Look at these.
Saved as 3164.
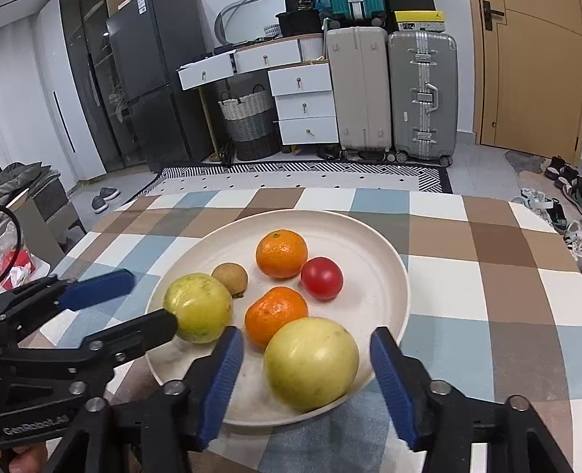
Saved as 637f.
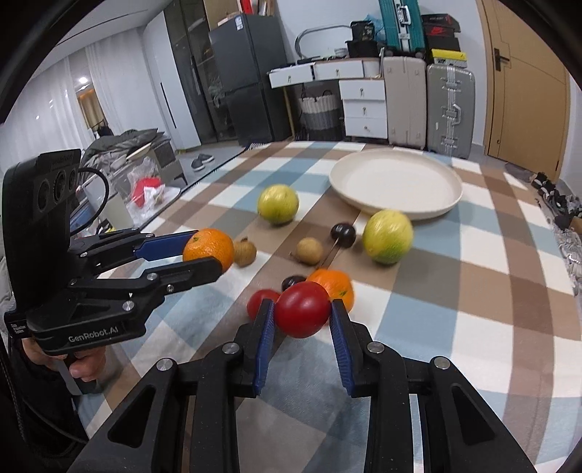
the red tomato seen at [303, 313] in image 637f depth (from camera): 4 inches.
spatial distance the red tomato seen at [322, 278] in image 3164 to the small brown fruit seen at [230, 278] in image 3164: 3 inches.
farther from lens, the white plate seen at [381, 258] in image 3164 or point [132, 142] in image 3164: Point [132, 142] in image 3164.
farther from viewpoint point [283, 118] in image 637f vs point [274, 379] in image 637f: Point [283, 118] in image 637f.
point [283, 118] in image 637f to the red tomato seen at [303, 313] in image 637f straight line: 88 inches.
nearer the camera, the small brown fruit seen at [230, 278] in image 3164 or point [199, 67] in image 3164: The small brown fruit seen at [230, 278] in image 3164.
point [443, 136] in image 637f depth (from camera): 46 inches.
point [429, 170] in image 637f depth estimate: 12 inches.
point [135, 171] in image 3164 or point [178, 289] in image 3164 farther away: Point [135, 171] in image 3164.
